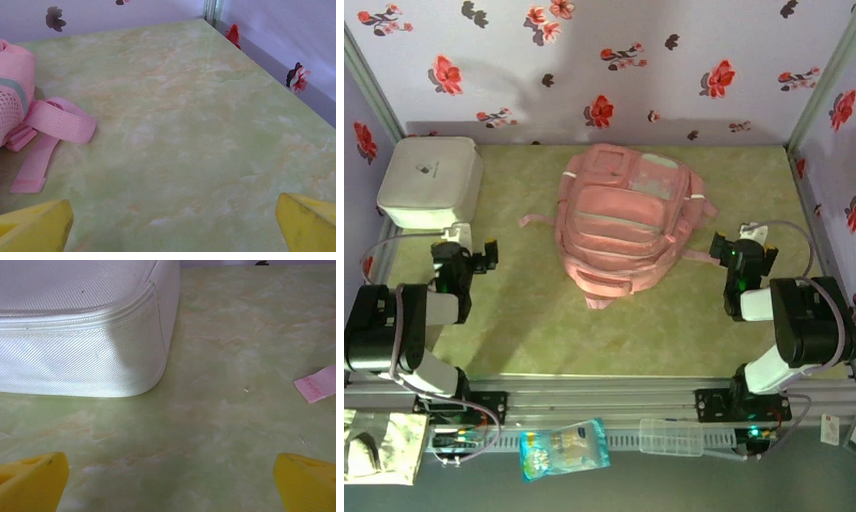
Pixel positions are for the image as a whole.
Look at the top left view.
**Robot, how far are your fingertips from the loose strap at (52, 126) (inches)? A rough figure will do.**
6 in.

